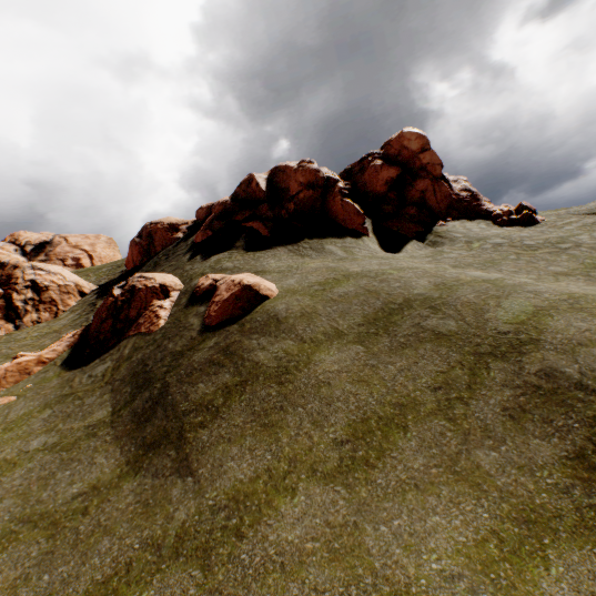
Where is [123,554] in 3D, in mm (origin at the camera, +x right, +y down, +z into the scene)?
(-3430, 5062, 7026)

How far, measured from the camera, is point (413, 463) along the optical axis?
7.67m

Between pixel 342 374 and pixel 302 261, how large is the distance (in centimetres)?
934

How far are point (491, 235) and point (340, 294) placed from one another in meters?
14.9

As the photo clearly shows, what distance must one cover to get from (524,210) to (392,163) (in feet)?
34.7

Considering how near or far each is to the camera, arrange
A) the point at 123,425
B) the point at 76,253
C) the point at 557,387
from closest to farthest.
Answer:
the point at 557,387
the point at 123,425
the point at 76,253

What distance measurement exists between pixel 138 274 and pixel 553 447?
61.2ft

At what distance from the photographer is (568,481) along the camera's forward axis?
6740mm

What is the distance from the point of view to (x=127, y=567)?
673cm

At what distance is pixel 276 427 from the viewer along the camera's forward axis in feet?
29.0

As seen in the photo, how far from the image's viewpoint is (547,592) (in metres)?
5.26

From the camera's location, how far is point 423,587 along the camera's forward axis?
5463 millimetres

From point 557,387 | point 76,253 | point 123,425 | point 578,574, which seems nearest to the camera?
point 578,574

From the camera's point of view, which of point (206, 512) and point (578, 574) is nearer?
point (578, 574)

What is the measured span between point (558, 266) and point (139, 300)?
20.7 meters

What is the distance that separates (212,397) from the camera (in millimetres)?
10257

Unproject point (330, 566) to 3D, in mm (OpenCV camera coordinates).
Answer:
(556, 4587, 6000)

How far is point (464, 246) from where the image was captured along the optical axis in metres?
21.9

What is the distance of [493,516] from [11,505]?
37.2 feet

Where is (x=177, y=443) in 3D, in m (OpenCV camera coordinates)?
(-3.12, 3.77, 9.23)

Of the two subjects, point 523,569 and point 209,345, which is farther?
point 209,345

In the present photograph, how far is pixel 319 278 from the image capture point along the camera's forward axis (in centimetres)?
1572

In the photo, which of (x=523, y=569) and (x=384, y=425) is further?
(x=384, y=425)
